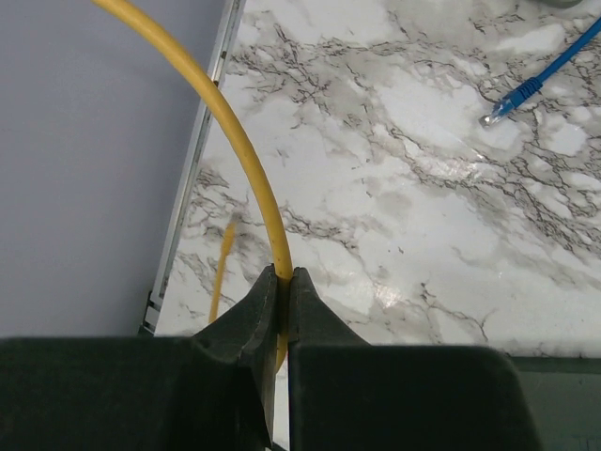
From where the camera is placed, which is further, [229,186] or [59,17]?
[229,186]

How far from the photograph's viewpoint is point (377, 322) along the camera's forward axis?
321 mm

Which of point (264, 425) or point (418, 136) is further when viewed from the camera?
point (418, 136)

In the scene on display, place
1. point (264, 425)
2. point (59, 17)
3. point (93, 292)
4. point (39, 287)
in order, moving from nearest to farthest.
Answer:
1. point (264, 425)
2. point (59, 17)
3. point (39, 287)
4. point (93, 292)

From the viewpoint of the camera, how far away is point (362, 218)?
0.318 meters

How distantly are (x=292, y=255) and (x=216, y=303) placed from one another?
0.107 meters

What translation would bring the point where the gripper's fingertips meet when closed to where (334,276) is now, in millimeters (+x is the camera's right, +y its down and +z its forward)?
(35, 23, 184)

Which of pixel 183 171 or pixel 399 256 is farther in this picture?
pixel 183 171

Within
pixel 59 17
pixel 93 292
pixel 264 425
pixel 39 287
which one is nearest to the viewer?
pixel 264 425

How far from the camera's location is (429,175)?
0.291m

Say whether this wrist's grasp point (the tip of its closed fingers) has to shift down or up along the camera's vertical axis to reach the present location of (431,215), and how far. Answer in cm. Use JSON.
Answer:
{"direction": "up", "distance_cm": 3.0}

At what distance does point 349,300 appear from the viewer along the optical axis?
1.081 ft

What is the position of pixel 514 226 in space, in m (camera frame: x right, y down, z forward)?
(0.157, -0.002, 0.271)

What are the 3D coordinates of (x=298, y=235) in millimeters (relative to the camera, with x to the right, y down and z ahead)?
(-4, 5, 344)

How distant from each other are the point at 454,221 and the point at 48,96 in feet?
1.074

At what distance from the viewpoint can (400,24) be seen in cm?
28.8

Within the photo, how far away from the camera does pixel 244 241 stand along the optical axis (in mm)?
369

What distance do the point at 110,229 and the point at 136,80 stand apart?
0.493 ft

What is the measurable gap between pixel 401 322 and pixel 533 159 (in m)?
0.162

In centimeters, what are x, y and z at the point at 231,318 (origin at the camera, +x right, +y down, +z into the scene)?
(-1.8, 2.2, 9.1)

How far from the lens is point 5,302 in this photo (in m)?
0.311

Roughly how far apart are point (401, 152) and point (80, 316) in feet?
1.195

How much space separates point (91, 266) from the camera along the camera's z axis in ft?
1.232

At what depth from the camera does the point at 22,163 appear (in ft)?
0.919

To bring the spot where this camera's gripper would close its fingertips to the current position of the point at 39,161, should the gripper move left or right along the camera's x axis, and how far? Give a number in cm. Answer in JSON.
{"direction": "left", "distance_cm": 20.4}

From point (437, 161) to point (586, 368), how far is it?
176 millimetres

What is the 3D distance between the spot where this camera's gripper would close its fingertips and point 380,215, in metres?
0.179
